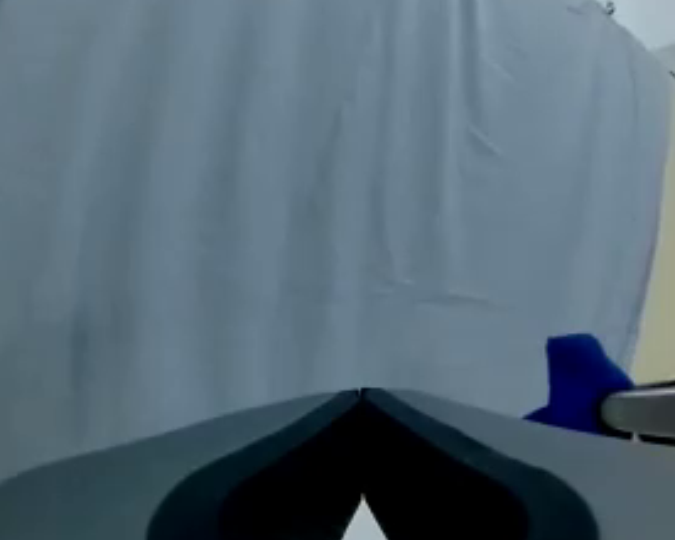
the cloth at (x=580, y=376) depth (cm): 22.4
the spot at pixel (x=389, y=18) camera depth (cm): 58.0
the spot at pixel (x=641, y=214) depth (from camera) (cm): 94.2
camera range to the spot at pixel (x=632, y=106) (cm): 85.4
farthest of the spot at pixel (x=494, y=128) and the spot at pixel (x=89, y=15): spot at pixel (x=494, y=128)
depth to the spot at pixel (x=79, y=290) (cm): 54.2
